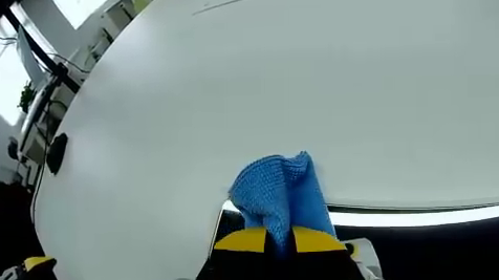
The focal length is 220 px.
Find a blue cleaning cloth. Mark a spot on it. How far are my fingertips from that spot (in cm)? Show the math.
Where the fingertips would meet: pixel (286, 219), depth: about 12.8 cm
Blue cleaning cloth: pixel (275, 191), depth: about 11.1 cm
Forward = object depth - fingertip depth = 11.1 - 12.8 = -1.7 cm
Right of the fingertips: about -0.8 cm
Down from the fingertips: about -2.3 cm
Total distance = sqrt(forward^2 + right^2 + down^2) = sqrt((-1.7)^2 + (-0.8)^2 + (-2.3)^2) = 3.0 cm
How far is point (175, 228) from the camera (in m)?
0.162
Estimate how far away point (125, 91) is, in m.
0.323
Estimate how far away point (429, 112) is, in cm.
14.2
